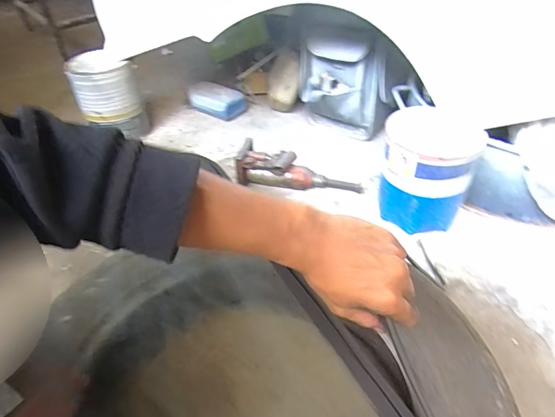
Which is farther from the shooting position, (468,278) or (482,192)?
(482,192)

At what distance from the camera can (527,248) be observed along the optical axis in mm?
726

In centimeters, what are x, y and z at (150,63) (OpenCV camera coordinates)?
(-33.4, -38.2, 101.7)

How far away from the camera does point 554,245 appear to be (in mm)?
726

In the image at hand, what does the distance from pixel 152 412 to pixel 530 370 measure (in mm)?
523

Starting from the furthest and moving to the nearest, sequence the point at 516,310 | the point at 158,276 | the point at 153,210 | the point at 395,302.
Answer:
the point at 516,310 > the point at 158,276 > the point at 395,302 > the point at 153,210

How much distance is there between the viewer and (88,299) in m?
0.464

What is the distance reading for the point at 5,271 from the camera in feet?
0.957

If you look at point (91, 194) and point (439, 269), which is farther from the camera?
point (439, 269)

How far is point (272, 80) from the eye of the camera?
1.152 m

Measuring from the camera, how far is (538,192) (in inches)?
26.57

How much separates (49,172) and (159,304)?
28.5cm

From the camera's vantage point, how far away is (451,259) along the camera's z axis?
0.724m

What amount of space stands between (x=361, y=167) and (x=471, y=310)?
0.642 meters

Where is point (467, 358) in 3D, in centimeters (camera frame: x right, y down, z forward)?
(19.9, 15.7, 40.5)

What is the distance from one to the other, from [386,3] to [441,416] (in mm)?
910

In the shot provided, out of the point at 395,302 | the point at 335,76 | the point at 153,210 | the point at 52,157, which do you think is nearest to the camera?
the point at 52,157

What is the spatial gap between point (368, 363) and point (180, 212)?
0.257m

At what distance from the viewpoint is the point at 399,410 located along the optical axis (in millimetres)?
368

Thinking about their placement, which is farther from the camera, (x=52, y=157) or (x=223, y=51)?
(x=223, y=51)

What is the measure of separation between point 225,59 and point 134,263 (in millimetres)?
776

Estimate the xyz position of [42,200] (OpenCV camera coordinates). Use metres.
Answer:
(-0.131, -0.004, 0.216)

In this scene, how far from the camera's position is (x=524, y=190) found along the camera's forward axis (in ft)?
2.381
